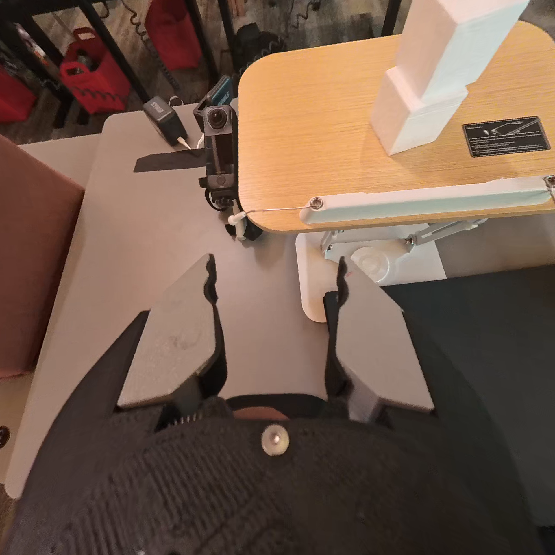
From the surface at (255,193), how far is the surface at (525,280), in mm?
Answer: 414 millimeters
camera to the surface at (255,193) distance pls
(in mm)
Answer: 240 millimeters
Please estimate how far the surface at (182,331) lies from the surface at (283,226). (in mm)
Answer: 168 millimeters
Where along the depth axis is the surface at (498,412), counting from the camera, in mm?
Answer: 291 millimeters
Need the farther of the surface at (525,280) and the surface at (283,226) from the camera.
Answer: The surface at (525,280)
